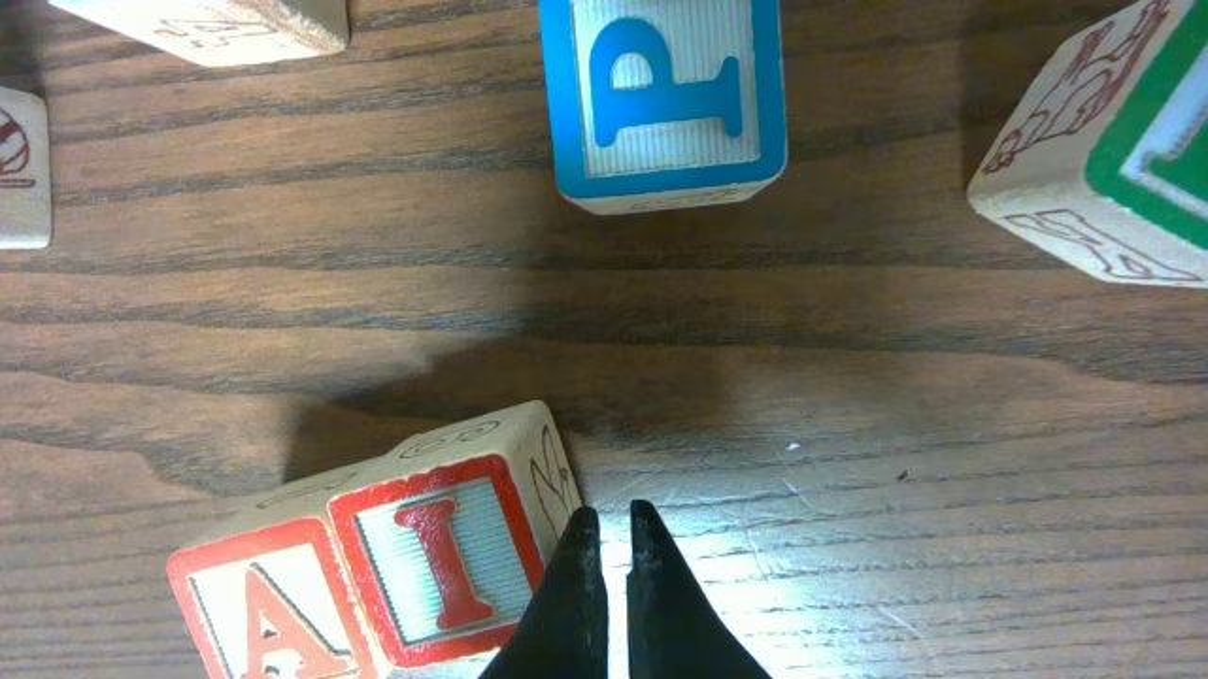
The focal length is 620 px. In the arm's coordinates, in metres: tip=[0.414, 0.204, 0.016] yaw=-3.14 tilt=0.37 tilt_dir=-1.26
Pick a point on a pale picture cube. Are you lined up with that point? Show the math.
Pale picture cube: pixel (665, 66)
Where the gripper would land: (612, 510)
Offset right in the image: about 0.010 m
Offset up in the image: about 0.070 m
Image right, in the arm's axes = (cos(yaw), sin(yaw)) = (cos(-3.14), sin(-3.14)) = (-1.000, -0.002)
Image up, in the arm's axes = (-sin(yaw), cos(yaw)) = (0.002, -1.000)
Move = offset right * image right + offset up * image up = 0.010 * (-1.000, -0.002) + 0.070 * (0.002, -1.000) = (-0.010, -0.070) m
Target = tip + move = (0.414, 0.204) + (-0.010, -0.070) = (0.404, 0.134) m
Distance to move = sqrt((-0.010)^2 + (-0.070)^2) = 0.071 m
Lined up (within 0.02 m)? 0.071 >= 0.02, so no
